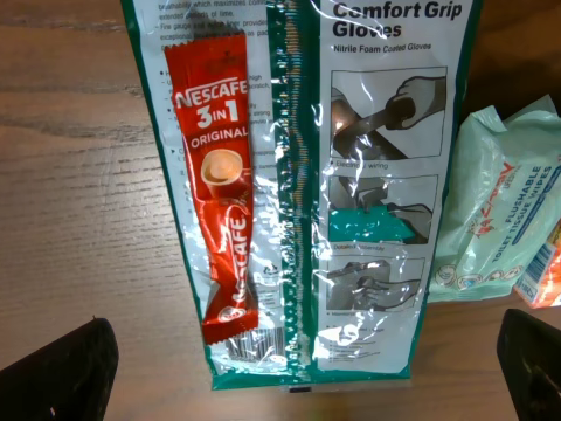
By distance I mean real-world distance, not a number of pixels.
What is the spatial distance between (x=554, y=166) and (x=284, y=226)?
129mm

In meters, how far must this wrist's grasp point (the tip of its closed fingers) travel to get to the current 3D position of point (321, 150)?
0.097

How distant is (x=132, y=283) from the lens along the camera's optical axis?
224 mm

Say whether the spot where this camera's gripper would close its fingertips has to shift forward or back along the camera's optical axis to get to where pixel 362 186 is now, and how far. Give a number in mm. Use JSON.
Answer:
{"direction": "forward", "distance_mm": 82}

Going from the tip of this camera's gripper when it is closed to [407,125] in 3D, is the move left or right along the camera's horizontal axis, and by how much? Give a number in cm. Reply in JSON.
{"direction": "right", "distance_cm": 5.0}

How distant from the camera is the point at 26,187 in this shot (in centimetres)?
18.7

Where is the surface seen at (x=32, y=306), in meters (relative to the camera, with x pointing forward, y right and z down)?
(0.227, -0.145, 0.056)

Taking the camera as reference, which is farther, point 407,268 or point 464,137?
point 407,268

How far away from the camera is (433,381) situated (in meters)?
0.305

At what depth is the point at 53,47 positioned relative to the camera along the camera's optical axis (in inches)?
6.14

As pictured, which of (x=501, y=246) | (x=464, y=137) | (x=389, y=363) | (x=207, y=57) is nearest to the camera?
(x=207, y=57)

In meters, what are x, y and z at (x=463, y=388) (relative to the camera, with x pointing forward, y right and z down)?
(0.314, 0.156, 0.152)

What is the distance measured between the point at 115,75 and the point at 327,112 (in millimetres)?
91

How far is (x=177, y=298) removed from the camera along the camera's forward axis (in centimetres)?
23.3

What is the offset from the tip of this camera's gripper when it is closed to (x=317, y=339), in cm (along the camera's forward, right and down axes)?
(13.7, 1.8, 4.5)

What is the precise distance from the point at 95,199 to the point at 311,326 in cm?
13.8

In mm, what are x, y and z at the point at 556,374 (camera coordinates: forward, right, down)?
(72, 55, 33)

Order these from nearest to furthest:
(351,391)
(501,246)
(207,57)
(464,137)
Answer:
(207,57), (464,137), (501,246), (351,391)

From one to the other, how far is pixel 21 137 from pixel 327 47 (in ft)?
0.461

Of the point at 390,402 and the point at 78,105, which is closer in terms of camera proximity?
the point at 78,105

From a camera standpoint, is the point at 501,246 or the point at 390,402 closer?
the point at 501,246

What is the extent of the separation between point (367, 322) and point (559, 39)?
0.174 meters

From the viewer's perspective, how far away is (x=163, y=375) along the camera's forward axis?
0.884 feet

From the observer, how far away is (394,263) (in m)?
0.199

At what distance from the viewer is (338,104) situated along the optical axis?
158 mm

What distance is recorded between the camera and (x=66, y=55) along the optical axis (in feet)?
0.518

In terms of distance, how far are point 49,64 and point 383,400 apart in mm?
323
